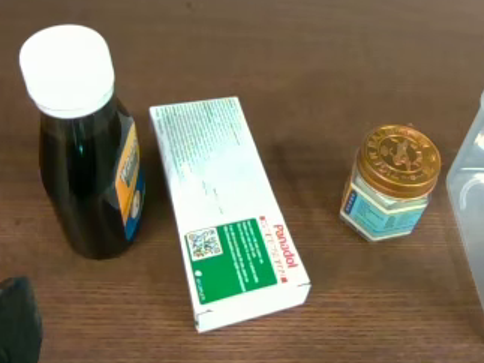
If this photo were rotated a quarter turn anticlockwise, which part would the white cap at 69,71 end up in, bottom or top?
bottom
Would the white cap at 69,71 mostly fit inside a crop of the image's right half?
no
